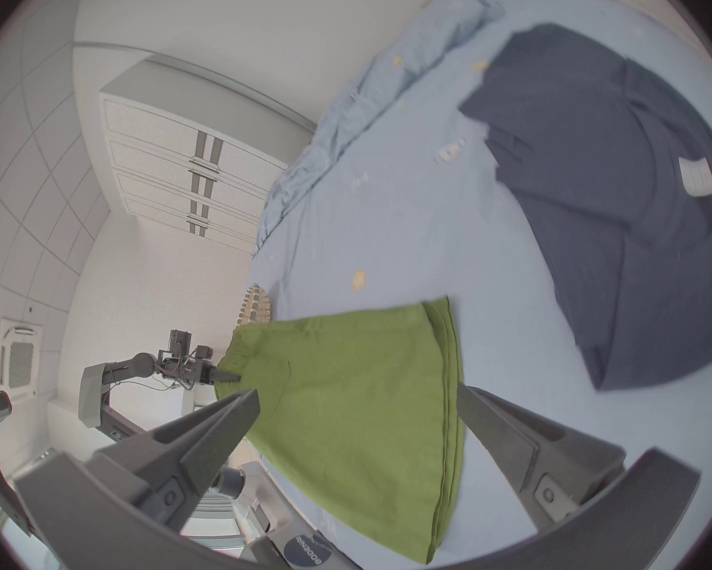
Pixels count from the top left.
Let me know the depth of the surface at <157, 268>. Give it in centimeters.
About 213 centimeters from the camera.
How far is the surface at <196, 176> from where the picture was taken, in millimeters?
1312 millimeters from the camera.
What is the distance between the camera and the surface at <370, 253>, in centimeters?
Around 34 centimeters.
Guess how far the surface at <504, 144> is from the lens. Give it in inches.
7 inches.
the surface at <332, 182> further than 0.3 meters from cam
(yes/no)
yes
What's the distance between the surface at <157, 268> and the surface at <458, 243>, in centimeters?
Around 330 centimeters.
